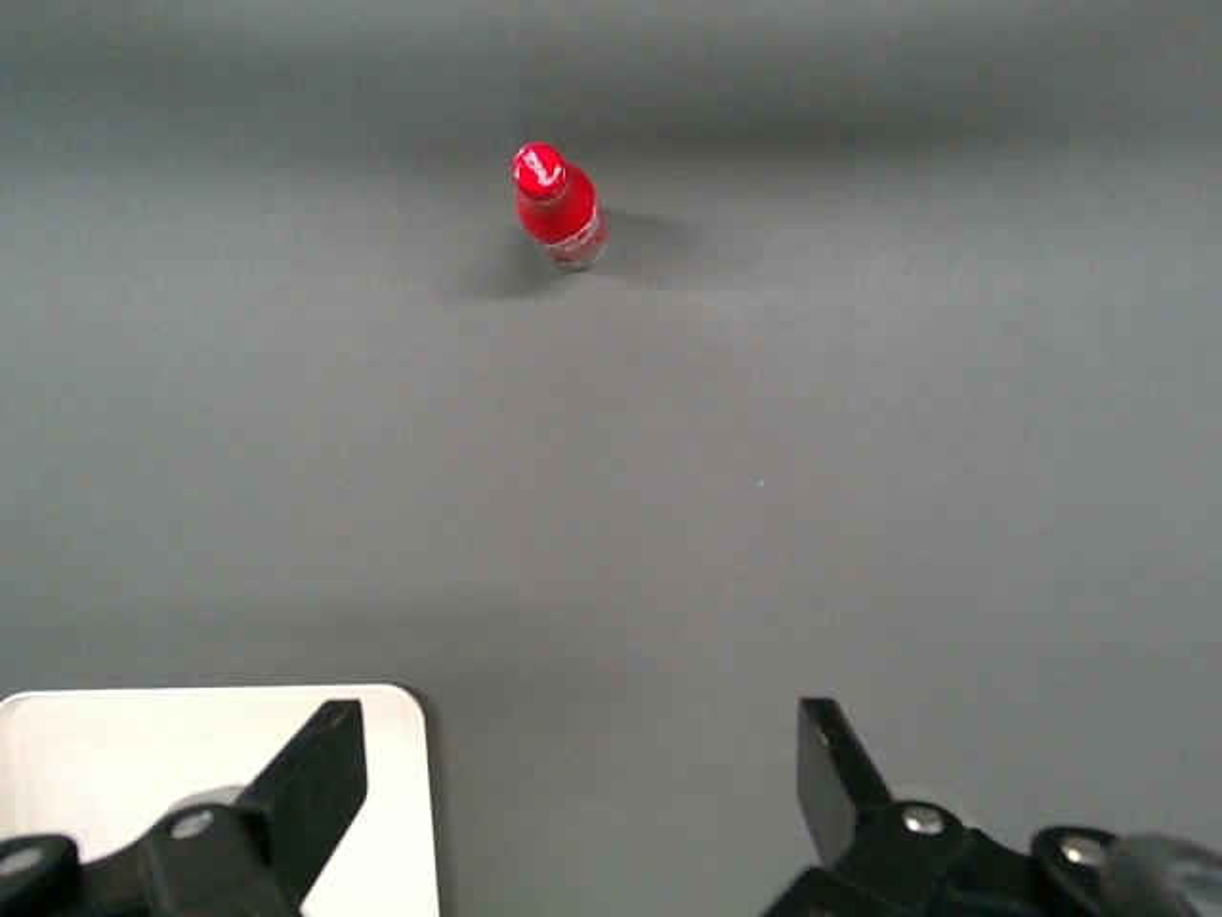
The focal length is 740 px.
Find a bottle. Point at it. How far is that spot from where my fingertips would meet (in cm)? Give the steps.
Where the fingertips would meet: at (573, 712), depth ≈ 15.5 cm
Bottle: at (558, 199), depth ≈ 43.2 cm
Forward = object depth − fingertip depth = 43.2 − 15.5 = 27.7 cm
Right of the fingertips ≈ -2.6 cm
Down from the fingertips ≈ -20.6 cm
Straight-line distance = √(forward² + right² + down²) = √(27.7² + (-2.6)² + (-20.6)²) = 34.6 cm
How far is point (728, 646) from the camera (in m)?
0.603
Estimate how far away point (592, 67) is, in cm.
56.4
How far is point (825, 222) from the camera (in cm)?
57.1
